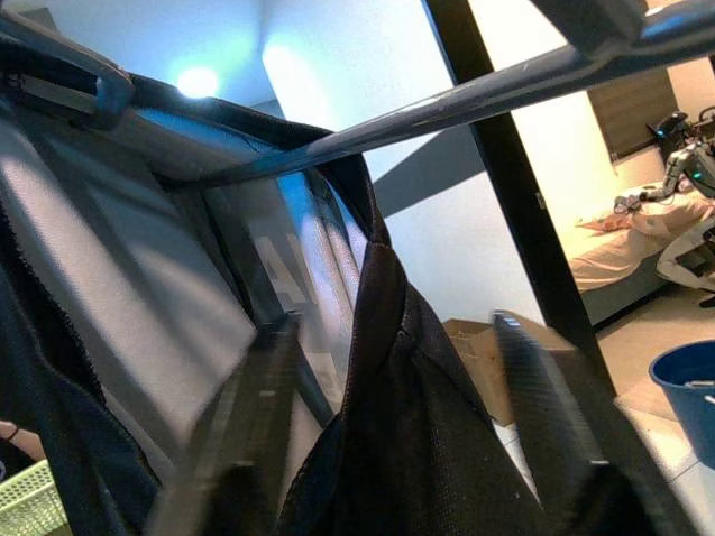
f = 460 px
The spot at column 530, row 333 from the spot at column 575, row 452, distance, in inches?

I get 1.2 in.

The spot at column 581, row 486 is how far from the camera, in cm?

Estimated at 6.9 cm.

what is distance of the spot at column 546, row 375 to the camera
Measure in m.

0.084 m from the camera.

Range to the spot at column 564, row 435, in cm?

The depth is 7.5 cm.

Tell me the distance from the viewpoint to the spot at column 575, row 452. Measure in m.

It's roughly 0.072 m from the lens.

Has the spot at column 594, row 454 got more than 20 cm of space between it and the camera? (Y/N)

N

